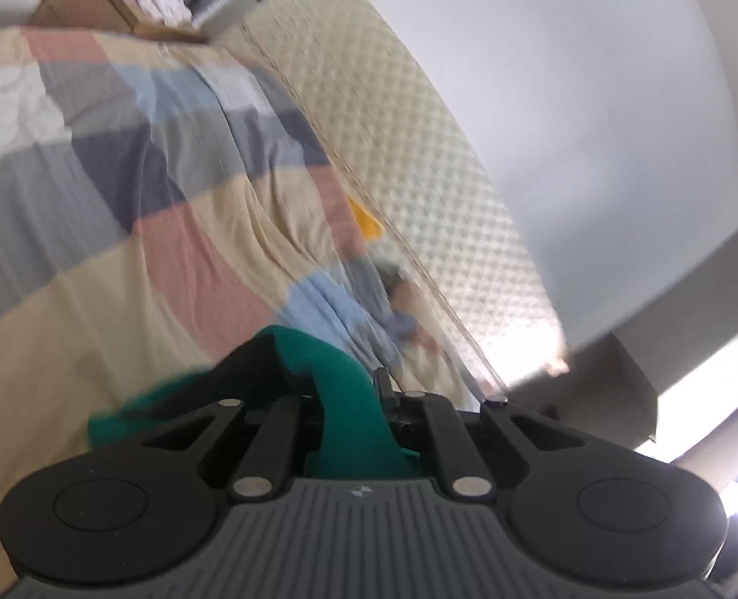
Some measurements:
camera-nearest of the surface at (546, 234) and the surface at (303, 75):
the surface at (303, 75)
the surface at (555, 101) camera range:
113.0 cm
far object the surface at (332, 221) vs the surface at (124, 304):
the surface at (332, 221)
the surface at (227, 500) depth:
5.8 cm
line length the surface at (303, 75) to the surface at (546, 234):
107.7 cm
